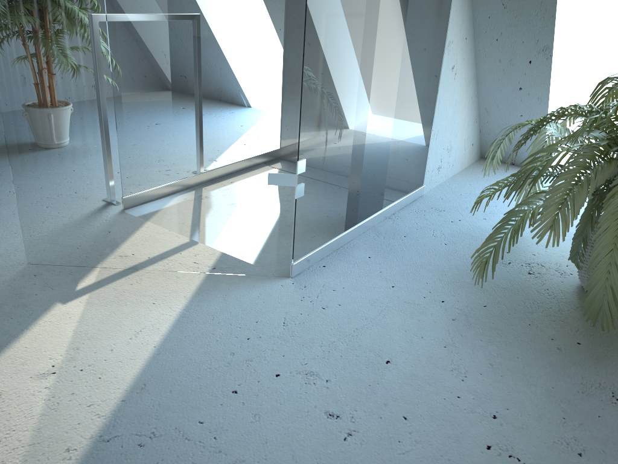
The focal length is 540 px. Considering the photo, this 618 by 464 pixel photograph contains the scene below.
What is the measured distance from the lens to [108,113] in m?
1.80

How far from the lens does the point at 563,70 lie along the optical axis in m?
3.16

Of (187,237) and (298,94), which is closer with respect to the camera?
(298,94)

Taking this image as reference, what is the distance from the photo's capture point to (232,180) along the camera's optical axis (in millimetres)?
1901

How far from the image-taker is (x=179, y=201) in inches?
76.1

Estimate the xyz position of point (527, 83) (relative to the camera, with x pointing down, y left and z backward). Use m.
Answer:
(-0.84, -1.24, -3.03)

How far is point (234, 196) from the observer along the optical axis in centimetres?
192

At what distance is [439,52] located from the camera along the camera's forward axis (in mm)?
2629

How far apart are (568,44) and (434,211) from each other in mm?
1296

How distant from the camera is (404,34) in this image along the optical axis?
227cm

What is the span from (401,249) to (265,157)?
32.0 inches

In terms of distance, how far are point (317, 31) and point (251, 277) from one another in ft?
3.00

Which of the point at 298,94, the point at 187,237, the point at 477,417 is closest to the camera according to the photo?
the point at 477,417

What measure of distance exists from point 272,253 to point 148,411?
2.59 feet

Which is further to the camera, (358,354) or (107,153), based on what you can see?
(107,153)

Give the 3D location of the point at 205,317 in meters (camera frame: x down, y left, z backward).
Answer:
(0.29, 0.35, -1.79)

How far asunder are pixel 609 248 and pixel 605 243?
0.02 m

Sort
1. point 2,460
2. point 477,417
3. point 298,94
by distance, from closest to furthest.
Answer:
1. point 2,460
2. point 477,417
3. point 298,94

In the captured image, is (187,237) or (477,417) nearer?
(477,417)

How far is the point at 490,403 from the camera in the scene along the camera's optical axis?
1493mm

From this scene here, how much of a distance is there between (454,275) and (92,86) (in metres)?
1.51

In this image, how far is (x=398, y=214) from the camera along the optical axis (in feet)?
8.93

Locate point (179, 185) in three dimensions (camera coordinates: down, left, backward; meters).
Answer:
(-0.17, 0.46, -1.91)
